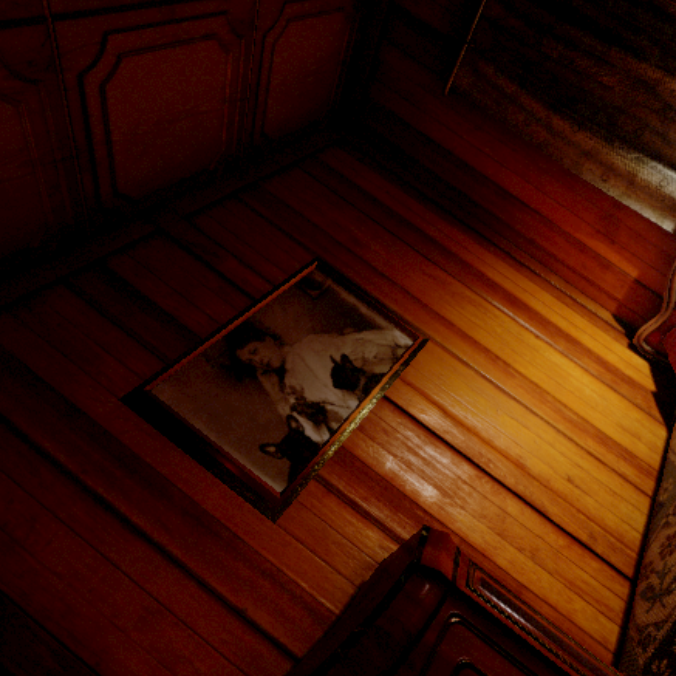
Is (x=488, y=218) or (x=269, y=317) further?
(x=488, y=218)

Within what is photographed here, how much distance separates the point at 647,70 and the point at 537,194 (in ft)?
2.44

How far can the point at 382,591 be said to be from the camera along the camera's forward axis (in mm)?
1061

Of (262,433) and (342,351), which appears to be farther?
(342,351)

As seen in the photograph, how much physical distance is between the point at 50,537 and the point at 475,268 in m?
2.14

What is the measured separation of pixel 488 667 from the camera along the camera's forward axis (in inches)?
36.9

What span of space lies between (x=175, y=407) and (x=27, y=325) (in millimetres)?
564

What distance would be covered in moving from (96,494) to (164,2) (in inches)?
61.0

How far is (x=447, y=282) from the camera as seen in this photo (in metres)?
2.47

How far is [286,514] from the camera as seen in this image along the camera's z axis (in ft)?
5.14

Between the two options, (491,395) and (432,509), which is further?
(491,395)

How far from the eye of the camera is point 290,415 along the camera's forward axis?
178 cm

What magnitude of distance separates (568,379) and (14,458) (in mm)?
2168

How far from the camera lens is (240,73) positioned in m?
2.21

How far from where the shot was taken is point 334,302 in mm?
2176

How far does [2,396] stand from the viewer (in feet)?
5.27

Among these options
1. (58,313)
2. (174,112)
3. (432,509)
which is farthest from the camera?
(174,112)

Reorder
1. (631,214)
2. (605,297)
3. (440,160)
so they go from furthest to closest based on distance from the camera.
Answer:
(440,160), (605,297), (631,214)

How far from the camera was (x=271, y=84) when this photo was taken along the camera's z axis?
7.90 ft

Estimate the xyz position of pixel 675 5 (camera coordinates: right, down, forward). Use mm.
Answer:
(1263, -1235, 1825)

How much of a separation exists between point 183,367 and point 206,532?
0.59m

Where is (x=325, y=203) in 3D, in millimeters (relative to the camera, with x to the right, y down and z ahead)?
(-49, -673, 2606)

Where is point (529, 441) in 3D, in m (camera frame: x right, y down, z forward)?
(0.81, 0.44, 1.98)
